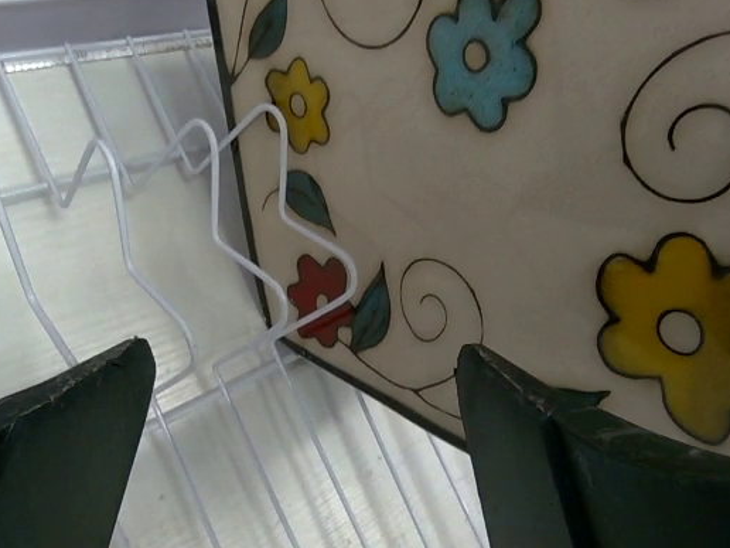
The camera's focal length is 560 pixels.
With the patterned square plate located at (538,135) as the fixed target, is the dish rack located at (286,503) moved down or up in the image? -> Up
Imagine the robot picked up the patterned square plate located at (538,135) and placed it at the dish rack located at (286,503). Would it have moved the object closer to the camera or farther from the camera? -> Farther
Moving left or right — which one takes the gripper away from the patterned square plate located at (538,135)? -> Left
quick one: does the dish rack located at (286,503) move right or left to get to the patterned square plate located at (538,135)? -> Right
